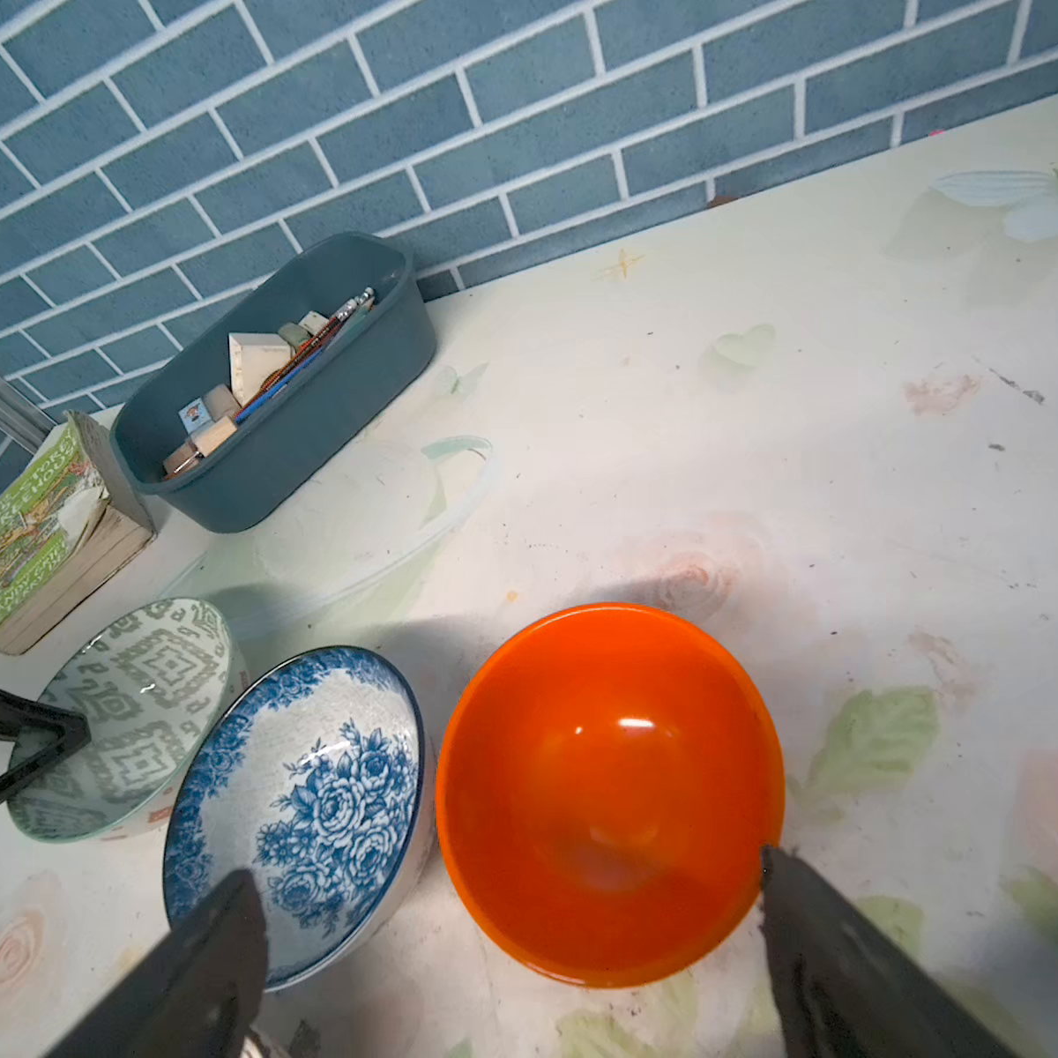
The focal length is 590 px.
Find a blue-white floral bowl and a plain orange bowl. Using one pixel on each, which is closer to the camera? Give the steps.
Blue-white floral bowl: pixel (304, 805), depth ≈ 27.3 cm
Plain orange bowl: pixel (607, 787), depth ≈ 22.9 cm
Comparison: 22.9 < 27.3
Answer: plain orange bowl
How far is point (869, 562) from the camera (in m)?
0.257
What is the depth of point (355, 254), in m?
0.497
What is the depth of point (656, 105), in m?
0.427
